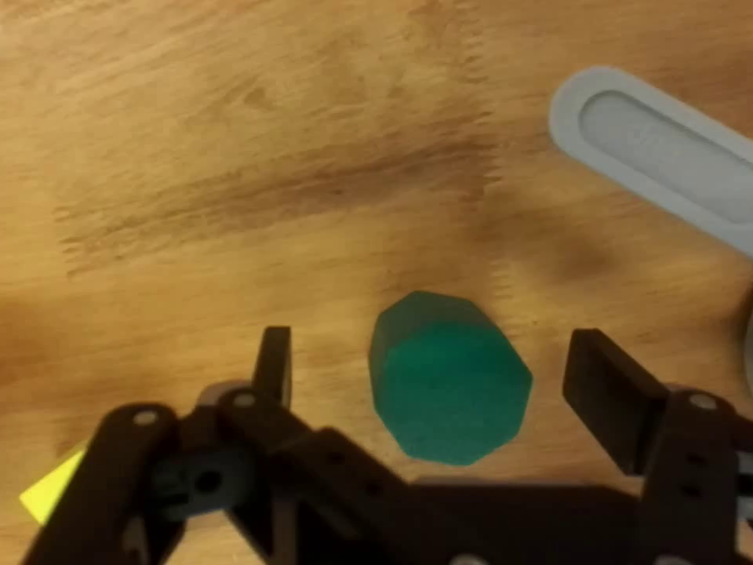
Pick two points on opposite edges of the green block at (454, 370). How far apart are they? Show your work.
Real span ≈ 3.7 cm
Edge pixels: (382, 421), (504, 336)
Apparent span = √((504 - 382)² + (421 - 336)²) = 149 px
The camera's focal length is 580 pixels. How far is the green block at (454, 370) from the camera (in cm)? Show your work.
Depth = focal length × real span / apparent span = 580 × 3.7 / 149 = 14.4 cm
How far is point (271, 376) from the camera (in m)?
0.129
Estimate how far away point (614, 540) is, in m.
0.083
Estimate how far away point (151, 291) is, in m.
0.181
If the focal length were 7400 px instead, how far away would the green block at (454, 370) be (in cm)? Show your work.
Depth = focal length × real span / apparent span = 7400 × 3.7 / 149 = 183.8 cm
